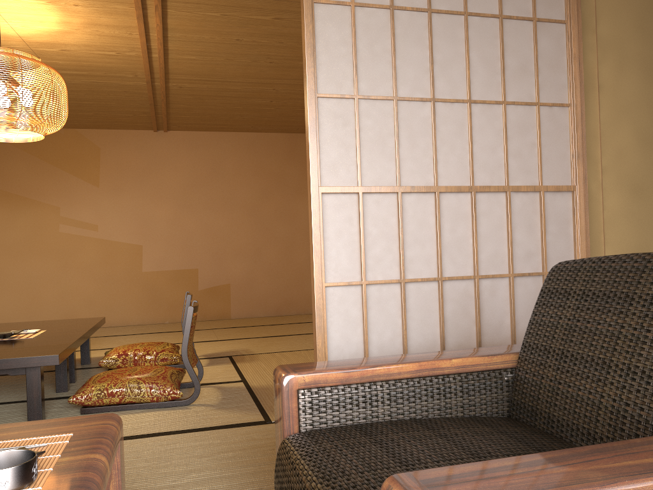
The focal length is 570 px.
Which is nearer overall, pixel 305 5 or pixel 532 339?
pixel 532 339

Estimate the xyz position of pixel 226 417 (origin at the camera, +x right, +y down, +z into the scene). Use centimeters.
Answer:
(-50, 81, 284)

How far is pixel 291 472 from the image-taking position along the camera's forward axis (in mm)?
1100

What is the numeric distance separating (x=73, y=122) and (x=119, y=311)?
2375mm

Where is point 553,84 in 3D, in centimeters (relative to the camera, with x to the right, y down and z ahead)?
(140, -106, 349)

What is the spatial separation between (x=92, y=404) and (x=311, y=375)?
6.99ft

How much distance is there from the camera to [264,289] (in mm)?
7668

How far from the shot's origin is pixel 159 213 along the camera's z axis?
24.0 feet

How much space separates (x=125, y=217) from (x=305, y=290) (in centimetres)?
254

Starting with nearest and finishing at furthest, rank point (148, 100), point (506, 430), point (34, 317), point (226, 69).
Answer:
1. point (506, 430)
2. point (226, 69)
3. point (148, 100)
4. point (34, 317)

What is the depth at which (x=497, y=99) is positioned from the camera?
3.21m

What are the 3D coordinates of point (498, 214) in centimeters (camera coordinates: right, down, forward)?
(95, -23, 311)

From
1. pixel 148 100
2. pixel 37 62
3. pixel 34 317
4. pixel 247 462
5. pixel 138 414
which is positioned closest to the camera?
pixel 247 462

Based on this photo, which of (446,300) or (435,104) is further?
(435,104)

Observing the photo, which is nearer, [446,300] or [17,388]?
[446,300]

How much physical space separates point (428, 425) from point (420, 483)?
25.3 inches

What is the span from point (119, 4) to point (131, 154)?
3710 millimetres

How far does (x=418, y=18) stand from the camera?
327 centimetres

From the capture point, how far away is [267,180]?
769cm

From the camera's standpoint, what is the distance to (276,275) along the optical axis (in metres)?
7.71

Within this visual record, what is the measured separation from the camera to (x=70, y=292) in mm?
7033

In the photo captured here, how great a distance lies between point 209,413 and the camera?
2.94 meters

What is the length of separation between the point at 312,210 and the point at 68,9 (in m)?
3.04
